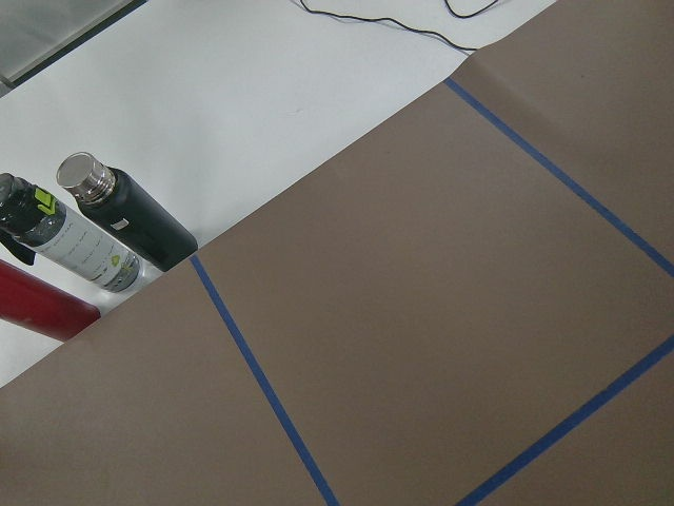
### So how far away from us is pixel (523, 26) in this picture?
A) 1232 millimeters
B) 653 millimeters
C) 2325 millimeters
B

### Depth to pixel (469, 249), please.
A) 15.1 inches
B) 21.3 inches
B

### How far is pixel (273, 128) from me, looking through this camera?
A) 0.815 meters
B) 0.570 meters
A

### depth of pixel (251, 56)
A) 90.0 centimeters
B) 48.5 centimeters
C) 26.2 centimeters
A

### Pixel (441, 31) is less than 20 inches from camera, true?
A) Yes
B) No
B

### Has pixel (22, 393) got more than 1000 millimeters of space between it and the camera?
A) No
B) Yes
A

